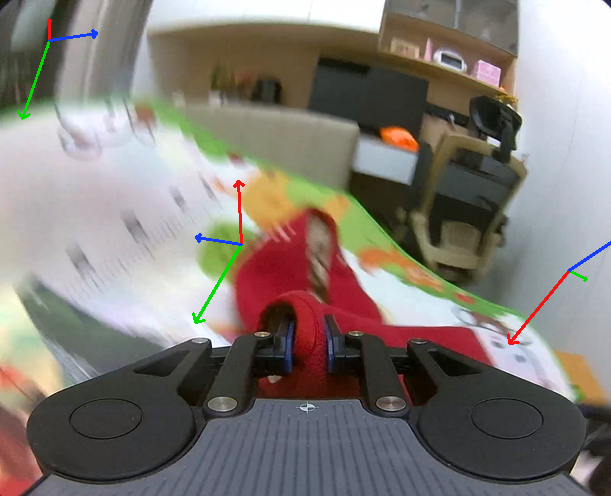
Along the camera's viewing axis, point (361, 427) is 52 mm out.
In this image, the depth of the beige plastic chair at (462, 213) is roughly 1025 mm.
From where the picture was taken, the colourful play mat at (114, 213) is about 337 mm away.
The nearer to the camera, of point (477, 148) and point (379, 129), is point (477, 148).
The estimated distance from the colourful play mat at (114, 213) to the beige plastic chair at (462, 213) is 1139 mm.
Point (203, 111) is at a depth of 1277 mm.
